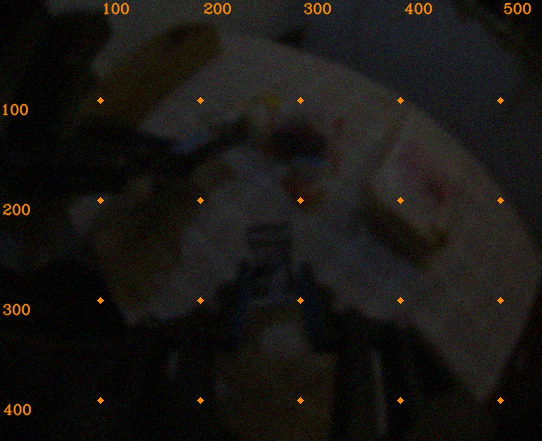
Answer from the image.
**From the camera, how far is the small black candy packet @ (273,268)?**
About 11.5 centimeters from the camera.

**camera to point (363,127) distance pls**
Point (363,127) sits about 19.1 centimeters away.

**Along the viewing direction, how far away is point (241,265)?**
11.1 centimeters.

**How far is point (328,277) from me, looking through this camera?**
Roughly 15.2 centimeters.

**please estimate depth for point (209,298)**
Looks like 15.6 centimeters.

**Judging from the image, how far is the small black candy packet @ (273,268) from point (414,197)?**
roughly 11.4 centimeters

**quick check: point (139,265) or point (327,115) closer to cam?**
It looks like point (139,265) is nearer.

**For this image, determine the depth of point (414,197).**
12.8 centimeters.

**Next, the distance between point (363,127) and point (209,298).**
About 22.1 centimeters.

